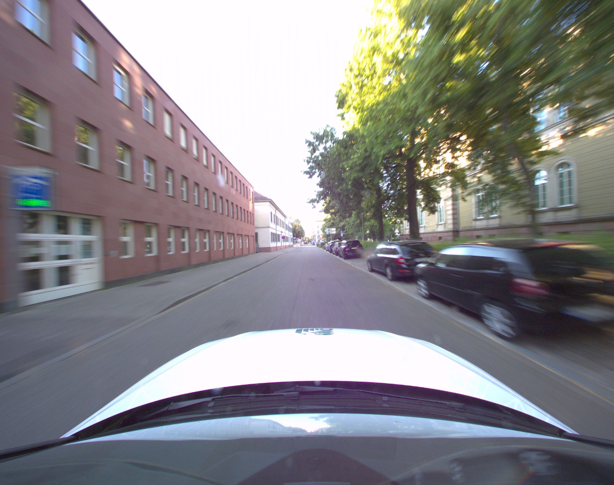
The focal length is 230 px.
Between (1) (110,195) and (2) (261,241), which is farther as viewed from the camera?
(2) (261,241)

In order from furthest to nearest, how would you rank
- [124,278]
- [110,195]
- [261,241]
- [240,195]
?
1. [261,241]
2. [240,195]
3. [124,278]
4. [110,195]

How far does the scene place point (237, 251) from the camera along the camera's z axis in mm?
24290

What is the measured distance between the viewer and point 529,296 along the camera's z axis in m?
3.18

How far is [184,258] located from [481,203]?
47.2 ft

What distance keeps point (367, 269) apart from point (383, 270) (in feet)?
8.18

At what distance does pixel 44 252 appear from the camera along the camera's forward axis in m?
6.40

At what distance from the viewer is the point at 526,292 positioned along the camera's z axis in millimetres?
3256

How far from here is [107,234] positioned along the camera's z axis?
8.12 meters

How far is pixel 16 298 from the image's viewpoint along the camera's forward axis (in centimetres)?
550

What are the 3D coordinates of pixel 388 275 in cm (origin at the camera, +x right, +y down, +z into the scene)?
(300, 133, 893)

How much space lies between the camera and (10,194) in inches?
215

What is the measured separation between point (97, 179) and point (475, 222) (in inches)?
1219

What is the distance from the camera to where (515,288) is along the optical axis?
130 inches

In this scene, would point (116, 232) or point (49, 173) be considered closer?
point (49, 173)

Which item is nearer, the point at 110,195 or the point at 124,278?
the point at 110,195

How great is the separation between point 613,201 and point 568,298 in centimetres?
1894

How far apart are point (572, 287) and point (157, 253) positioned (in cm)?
1349

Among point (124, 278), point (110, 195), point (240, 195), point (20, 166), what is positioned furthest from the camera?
point (240, 195)

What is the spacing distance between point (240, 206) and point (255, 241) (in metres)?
8.00

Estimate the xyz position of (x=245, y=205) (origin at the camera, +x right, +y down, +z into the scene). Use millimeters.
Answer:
(-7940, -4253, 27831)

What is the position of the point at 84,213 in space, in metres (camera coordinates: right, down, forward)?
(-7.22, -0.86, 7.30)

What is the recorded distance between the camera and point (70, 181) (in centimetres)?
689
